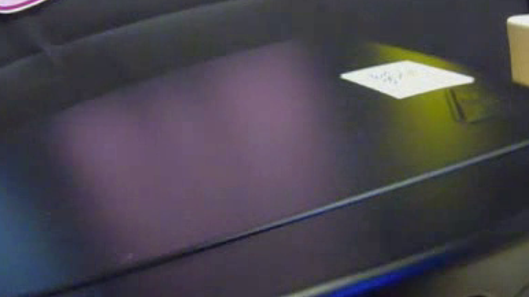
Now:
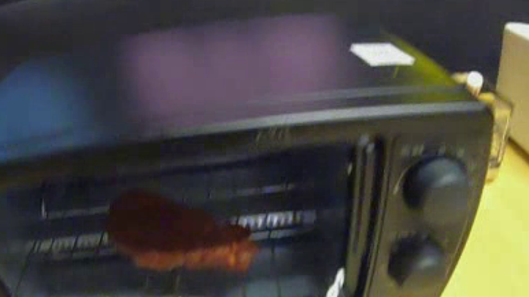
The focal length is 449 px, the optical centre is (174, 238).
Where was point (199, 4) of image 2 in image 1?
[135, 67]
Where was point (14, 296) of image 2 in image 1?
out of view
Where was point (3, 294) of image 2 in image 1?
out of view
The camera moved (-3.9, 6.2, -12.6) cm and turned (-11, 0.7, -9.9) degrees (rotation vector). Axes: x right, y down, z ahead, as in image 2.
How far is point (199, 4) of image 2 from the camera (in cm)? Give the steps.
Match in image 1: (135, 67)
Lens distortion: too large to triangulate
Depth by eye ≈ 57.3 cm
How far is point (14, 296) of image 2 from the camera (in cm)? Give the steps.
Match in image 1: out of view, so can't triangulate
Depth by eye ≈ 30.4 cm
